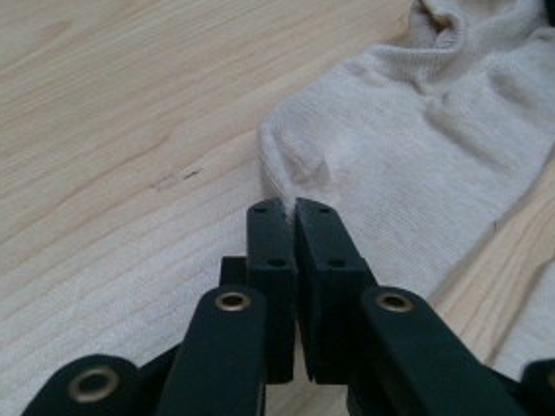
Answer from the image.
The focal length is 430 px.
Q: Would you say the light wood table at (28, 153) sits under 26 cm away from the camera?
A: yes
Q: Say the depth of the beige sock at (428, 143). Give it in cm. A rough figure will do.
A: 16 cm
Q: how far the beige sock at (428, 143) from the point at (477, 63)
Give it in cm. A rough figure will do.
A: 5 cm
Q: Which is more close to camera, the point at (477, 63) or the point at (534, 215)?
A: the point at (534, 215)
